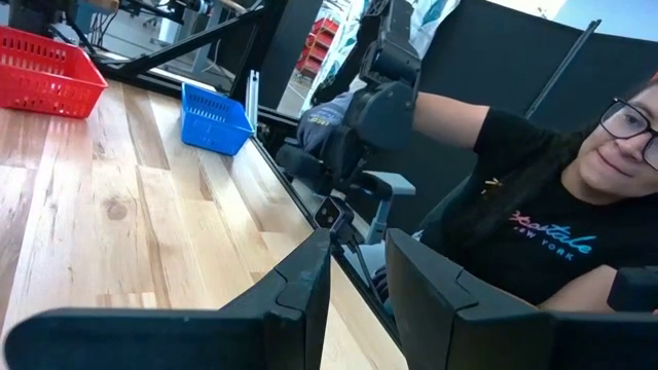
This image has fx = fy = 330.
Q: I need to know if point (71, 119) is closer than 30 cm to the camera.
A: No.
Q: Estimate the camera's range to point (188, 94). Measure in centimeters.
A: 59.8 cm.
Q: Estimate how far point (334, 316) lies from point (177, 236) in the physical scene. Measure in centimeters.
A: 18.6 cm.
